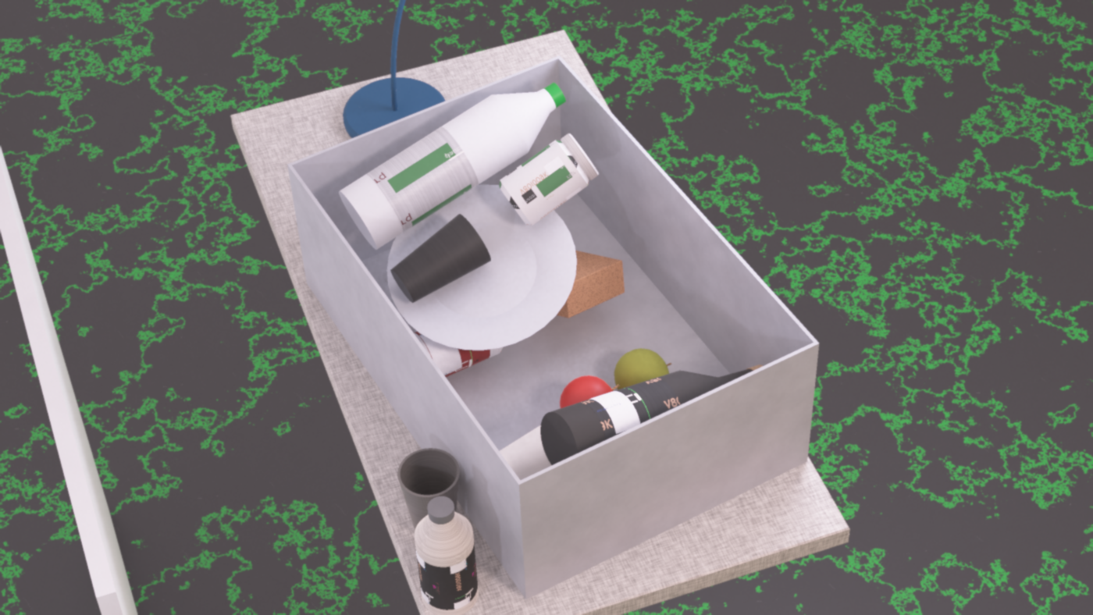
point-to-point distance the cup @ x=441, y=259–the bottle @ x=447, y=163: 0.13 metres.
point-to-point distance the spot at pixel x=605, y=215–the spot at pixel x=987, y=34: 1.77 metres.
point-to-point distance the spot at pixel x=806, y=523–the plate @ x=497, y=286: 0.49 metres.
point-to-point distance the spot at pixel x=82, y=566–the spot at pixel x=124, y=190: 0.90 metres.
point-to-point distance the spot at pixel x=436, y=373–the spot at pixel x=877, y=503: 1.34 metres.
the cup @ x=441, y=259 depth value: 2.64 metres.
